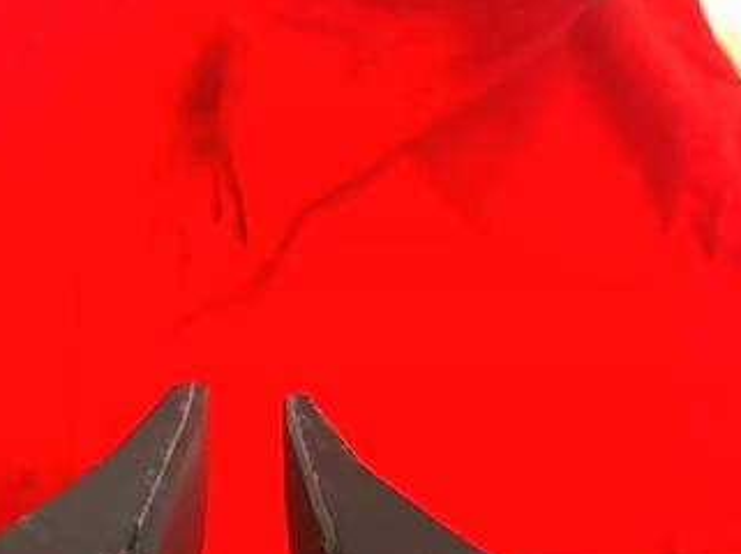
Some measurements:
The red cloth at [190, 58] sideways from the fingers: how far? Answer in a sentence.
Compared with the fingertips, the red cloth sits off to the side by 1.3 cm to the left.
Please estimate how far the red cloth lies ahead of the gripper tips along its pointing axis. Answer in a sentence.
Depth-wise, along the approach, the red cloth lies in front of the fingers by 10.8 cm.
